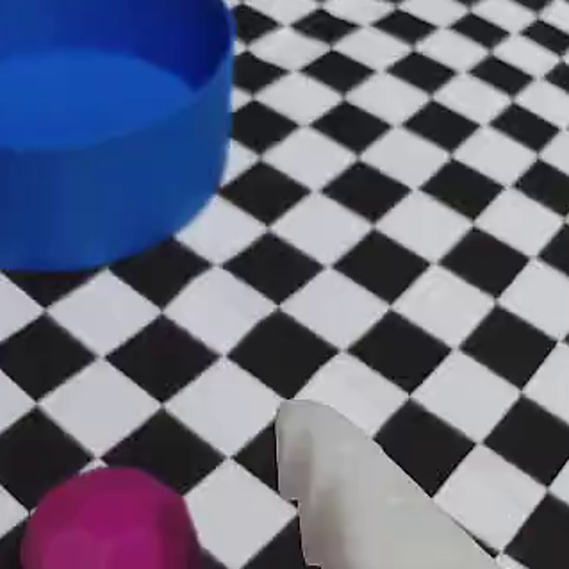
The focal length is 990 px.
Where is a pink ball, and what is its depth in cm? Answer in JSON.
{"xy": [109, 553], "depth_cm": 16.0}
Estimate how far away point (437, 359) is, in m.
0.226
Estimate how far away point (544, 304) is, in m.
0.238
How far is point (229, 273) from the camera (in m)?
0.245
